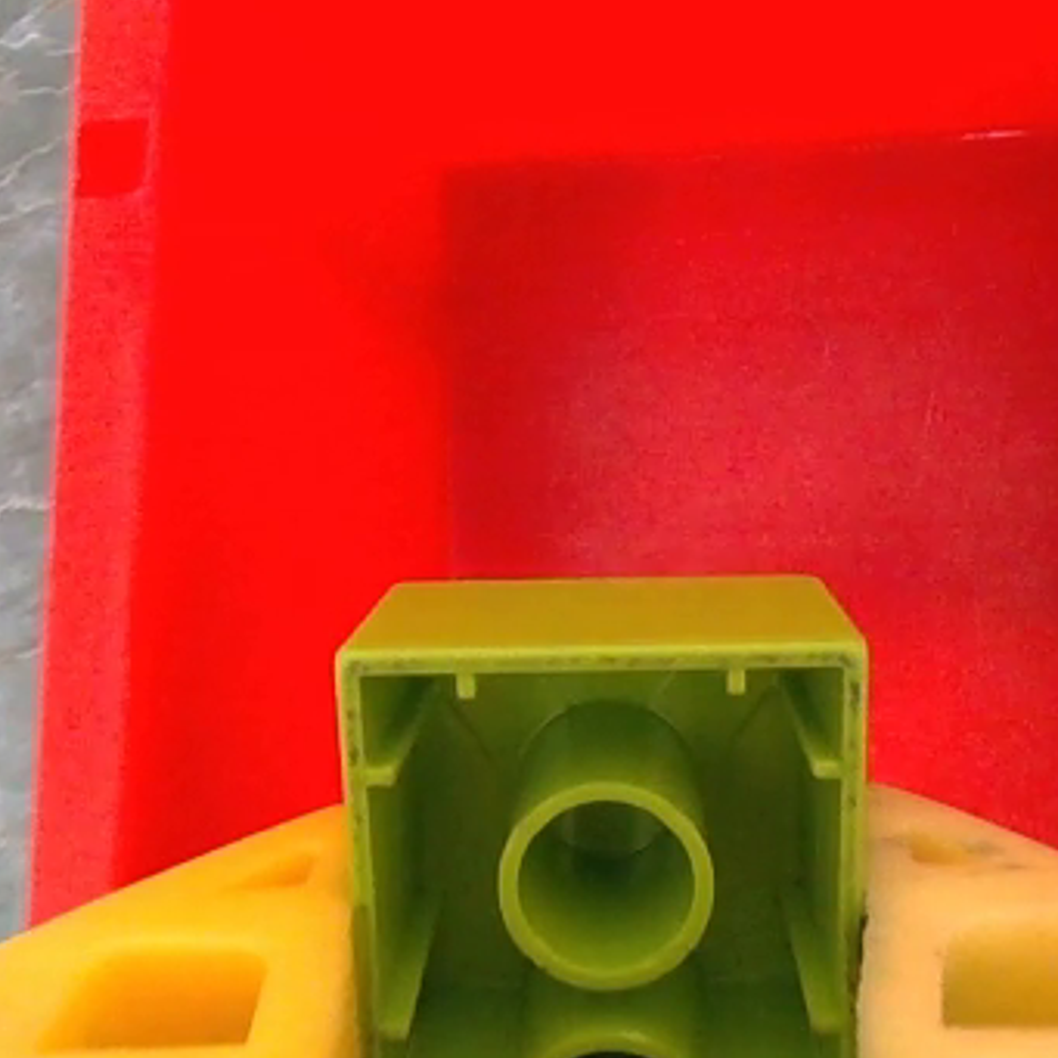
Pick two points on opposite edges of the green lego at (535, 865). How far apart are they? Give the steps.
Actual span ≈ 3.0 cm
Endpoints: (355, 865), (860, 865)
Apparent span = 860 − 355 = 505 px
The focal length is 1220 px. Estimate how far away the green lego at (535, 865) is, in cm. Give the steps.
Depth = focal length × actual span ÷ apparent span = 1220 × 3.0 ÷ 505 = 7.2 cm
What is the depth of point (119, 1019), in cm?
7.0
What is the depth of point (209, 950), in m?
0.07
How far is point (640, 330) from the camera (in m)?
0.17
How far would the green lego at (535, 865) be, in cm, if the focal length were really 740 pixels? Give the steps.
Depth = focal length × actual span ÷ apparent span = 740 × 3.0 ÷ 505 = 4.4 cm
